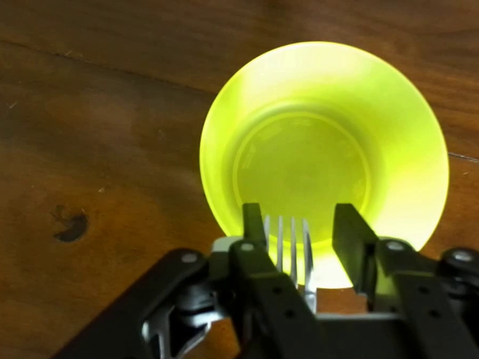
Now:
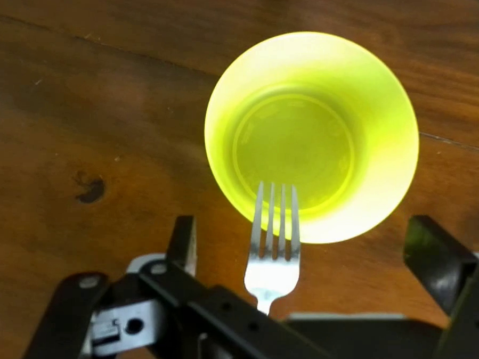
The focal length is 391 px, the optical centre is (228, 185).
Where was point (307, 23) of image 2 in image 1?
[312, 32]
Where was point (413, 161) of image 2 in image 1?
[444, 185]
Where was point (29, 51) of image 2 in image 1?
[3, 72]
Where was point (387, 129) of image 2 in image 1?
[409, 149]
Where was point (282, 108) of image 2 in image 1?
[287, 128]
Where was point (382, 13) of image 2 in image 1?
[393, 21]
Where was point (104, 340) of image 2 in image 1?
on the gripper
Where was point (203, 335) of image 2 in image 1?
on the gripper
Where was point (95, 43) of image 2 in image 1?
[77, 61]
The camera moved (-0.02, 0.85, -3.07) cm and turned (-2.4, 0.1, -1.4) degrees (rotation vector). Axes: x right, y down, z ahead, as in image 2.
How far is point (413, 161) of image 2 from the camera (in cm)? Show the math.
Same point in image 1: (444, 185)
Lens distortion: small
Without the rotation = (444, 185) rotated by (2.4, -0.1, 1.4) degrees = (443, 174)
Disparity in x = 443 - 413 = 30 px
Pixels from centre = 443 - 228 = 215 px
Depth = (focal length × move right - pixels from centre × move ahead) / disparity = (391 × (-0.02) - 215 × (-3.07)) / 30 = (-7.82 - (-660.05)) / 30 = 652.23 / 30 = 21.7 cm
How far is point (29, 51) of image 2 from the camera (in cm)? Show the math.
Same point in image 1: (3, 72)
Lens distortion: small
Without the rotation = (3, 72) rotated by (2.4, -0.1, 1.4) degrees = (2, 48)
Disparity in x = 2 - 29 = -27 px
Pixels from centre = 2 - 228 = -226 px
Depth = (focal length × move right - pixels from centre × move ahead) / disparity = (391 × (-0.02) - (-226) × (-3.07)) / (-27) = (-7.82 - 693.82) / (-27) = -701.64 / (-27) = 26.0 cm
